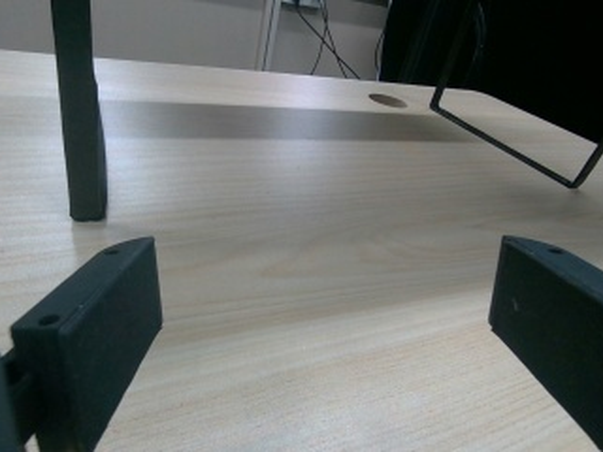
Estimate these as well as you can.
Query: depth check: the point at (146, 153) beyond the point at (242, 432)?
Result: yes
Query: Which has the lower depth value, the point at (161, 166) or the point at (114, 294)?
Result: the point at (114, 294)
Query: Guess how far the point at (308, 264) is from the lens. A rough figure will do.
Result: 9 inches
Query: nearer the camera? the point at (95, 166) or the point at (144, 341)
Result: the point at (144, 341)
